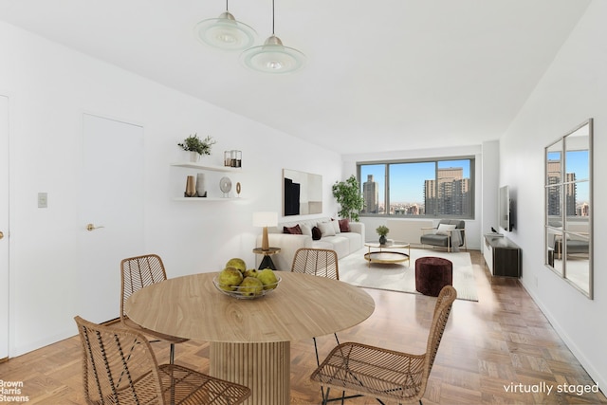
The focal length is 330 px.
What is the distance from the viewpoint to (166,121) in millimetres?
3949

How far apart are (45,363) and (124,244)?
1.23 m

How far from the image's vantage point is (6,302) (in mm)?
2605

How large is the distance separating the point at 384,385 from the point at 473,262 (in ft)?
19.5

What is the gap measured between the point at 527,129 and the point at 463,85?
4.26 feet

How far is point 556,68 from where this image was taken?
317 cm

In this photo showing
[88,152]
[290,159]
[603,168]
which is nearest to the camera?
[603,168]

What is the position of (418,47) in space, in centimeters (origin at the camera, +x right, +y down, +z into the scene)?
(103, -138, 295)

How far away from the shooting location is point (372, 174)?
9.77 meters

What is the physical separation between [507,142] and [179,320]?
6.53 meters

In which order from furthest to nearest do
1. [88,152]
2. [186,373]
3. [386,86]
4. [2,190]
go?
1. [386,86]
2. [88,152]
3. [2,190]
4. [186,373]

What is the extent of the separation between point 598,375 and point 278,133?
17.7 feet

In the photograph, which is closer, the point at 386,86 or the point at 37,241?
the point at 37,241

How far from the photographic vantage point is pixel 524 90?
4066 millimetres

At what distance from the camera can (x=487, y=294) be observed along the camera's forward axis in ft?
14.2

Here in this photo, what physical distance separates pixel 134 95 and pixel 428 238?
6617mm

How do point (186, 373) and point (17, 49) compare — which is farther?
point (17, 49)

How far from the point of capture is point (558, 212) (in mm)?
3057

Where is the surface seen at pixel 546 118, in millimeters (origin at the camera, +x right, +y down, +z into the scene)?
(2580, -895, 3506)

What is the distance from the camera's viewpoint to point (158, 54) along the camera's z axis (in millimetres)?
3111

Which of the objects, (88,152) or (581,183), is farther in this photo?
(88,152)

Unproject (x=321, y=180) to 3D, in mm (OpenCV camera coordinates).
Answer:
(463, -546, 8273)

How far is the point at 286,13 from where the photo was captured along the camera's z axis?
2430 mm
